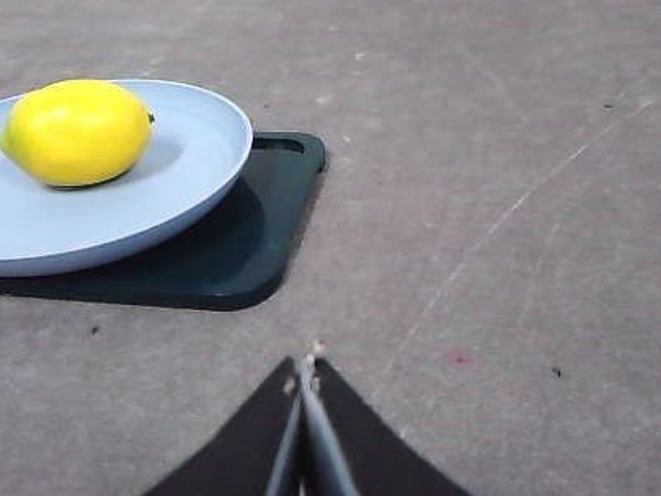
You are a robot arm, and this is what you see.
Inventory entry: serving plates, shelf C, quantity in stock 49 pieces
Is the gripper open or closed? It looks closed.
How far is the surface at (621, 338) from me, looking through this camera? 30.3 cm
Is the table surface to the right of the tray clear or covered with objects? The surface to the right of the tray is clear, apart from a few marks and specks.
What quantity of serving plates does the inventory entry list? 49 pieces
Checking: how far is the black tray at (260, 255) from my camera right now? 35.1 cm
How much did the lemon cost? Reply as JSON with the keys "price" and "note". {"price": null, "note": "The photo can't show what the lemon cost."}
